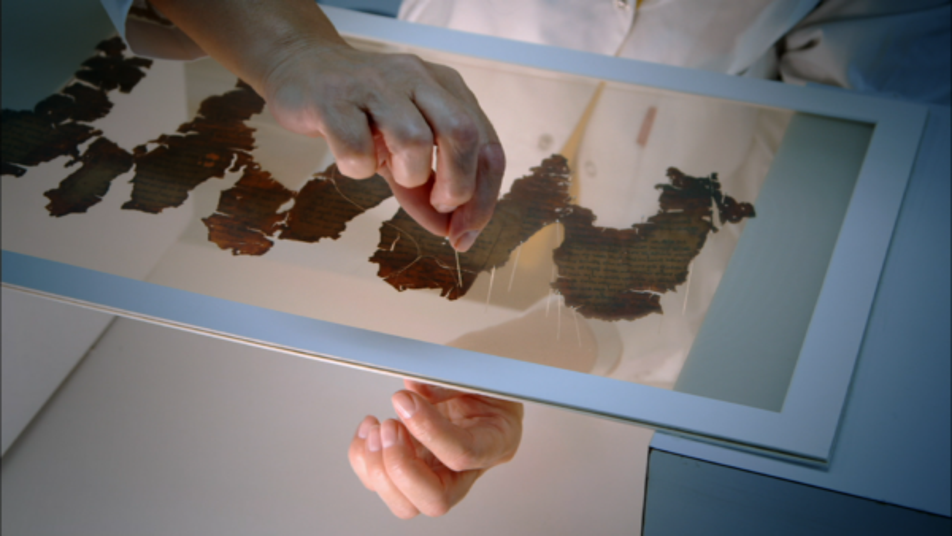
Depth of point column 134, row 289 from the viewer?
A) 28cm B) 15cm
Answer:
A
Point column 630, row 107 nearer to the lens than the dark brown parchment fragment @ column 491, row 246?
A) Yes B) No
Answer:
B
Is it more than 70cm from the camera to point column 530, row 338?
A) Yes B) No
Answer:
B
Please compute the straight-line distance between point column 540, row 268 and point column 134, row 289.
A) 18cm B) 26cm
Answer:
A
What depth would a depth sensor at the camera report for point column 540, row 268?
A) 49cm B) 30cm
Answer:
B
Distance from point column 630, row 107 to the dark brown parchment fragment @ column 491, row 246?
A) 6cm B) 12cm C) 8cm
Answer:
B
